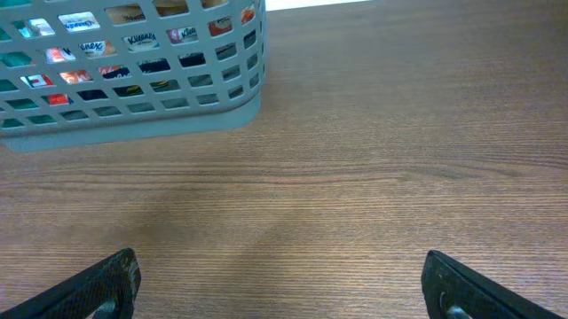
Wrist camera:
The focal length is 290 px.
Work out how far the spot at pixel 208,204 is from the camera's viewpoint. Use a full sentence.
The spot at pixel 208,204 has a depth from the camera of 0.268 m.
Camera-to-spot at pixel 258,89 range? Use a full sentence.
From the lens, the spot at pixel 258,89 is about 0.315 m away.
Quick one: depth of the spot at pixel 201,57? Use a full sentence.
The spot at pixel 201,57 is at a depth of 0.252 m.
How far back from the lens is the spot at pixel 439,240? Use a full sentence.
Relative to the camera, the spot at pixel 439,240 sits at a depth of 0.220 m.
Tell me the distance from the camera to the spot at pixel 123,162. Use a full sentence.
The spot at pixel 123,162 lies at roughly 0.319 m from the camera.
Under 0.7 m from the camera, the spot at pixel 173,129? (Y/N)
Y
